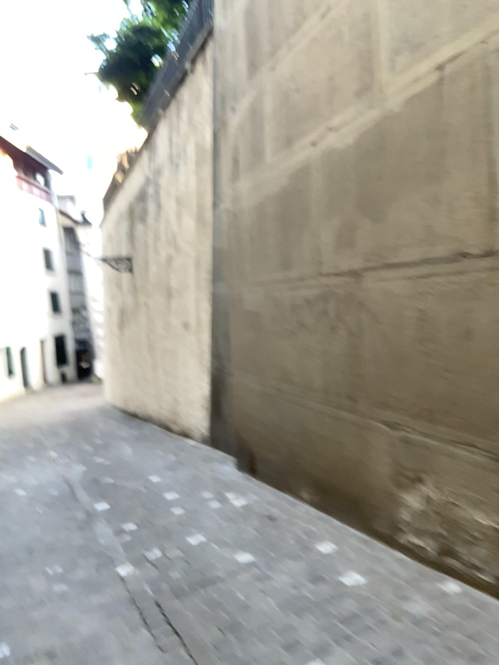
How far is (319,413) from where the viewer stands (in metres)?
4.27

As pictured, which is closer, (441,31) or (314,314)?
(441,31)

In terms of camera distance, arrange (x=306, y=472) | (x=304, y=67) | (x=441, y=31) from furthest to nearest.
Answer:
(x=306, y=472)
(x=304, y=67)
(x=441, y=31)

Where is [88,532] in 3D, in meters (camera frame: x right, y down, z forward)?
(-1.29, 1.67, 4.47)

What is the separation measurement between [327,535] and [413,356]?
4.60 feet

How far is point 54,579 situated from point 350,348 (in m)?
2.42

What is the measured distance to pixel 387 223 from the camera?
3240 mm

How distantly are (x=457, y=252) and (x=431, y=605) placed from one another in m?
1.67

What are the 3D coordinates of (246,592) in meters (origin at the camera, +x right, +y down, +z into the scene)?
(-0.01, 1.43, 2.99)

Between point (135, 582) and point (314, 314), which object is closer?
point (135, 582)

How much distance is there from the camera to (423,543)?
3115 millimetres

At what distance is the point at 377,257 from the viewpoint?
338 centimetres

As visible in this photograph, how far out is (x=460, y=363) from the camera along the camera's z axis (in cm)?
273

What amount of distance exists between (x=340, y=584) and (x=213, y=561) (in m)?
0.93

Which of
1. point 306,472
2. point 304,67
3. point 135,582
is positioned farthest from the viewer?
point 306,472

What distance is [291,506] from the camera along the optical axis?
4465 mm

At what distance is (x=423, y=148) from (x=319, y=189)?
120 centimetres

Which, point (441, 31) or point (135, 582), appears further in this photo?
point (135, 582)

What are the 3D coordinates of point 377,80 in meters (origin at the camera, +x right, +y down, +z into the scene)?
(0.75, -1.42, 3.24)

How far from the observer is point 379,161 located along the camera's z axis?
326 centimetres

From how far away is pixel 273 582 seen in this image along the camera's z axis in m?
3.06

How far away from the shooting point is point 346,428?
153 inches

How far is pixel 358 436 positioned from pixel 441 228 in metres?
1.57
